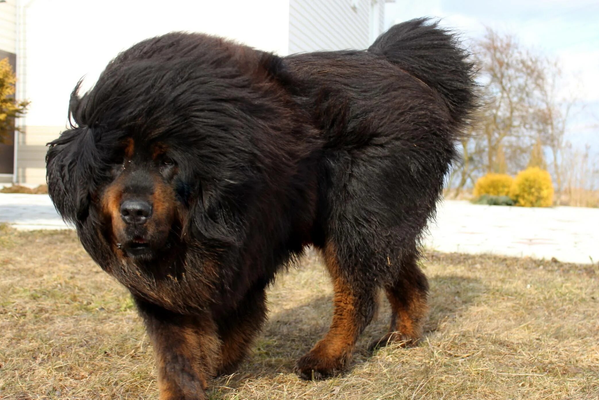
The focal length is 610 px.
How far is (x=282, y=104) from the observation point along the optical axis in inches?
106

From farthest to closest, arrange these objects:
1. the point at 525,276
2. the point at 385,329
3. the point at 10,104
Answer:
1. the point at 10,104
2. the point at 525,276
3. the point at 385,329

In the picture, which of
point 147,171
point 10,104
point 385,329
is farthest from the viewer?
point 10,104

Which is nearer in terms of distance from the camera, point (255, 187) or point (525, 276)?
point (255, 187)

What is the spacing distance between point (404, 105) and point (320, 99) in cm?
46

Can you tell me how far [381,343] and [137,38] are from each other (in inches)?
378

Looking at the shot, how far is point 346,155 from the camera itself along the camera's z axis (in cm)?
302

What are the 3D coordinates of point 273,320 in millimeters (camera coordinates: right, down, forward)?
(-181, 855, 4364)

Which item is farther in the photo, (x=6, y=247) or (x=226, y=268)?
(x=6, y=247)

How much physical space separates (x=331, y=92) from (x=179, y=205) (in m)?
1.05

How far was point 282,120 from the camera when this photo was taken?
2629 millimetres

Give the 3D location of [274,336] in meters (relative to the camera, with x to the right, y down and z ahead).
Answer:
(-0.16, 0.89, 3.99)

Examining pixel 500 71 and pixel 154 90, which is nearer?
pixel 154 90

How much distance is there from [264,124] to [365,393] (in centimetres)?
138

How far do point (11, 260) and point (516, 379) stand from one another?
4.85 m

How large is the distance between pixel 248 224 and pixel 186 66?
2.25ft

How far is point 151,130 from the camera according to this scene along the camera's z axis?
2330 mm

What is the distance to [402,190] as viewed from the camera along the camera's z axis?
123 inches

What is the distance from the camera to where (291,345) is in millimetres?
3811

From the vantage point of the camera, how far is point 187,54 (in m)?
2.54

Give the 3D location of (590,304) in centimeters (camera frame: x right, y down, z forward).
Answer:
(231, 83, 473)

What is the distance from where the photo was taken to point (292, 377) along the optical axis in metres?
3.19

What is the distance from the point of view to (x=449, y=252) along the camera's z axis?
7180 millimetres
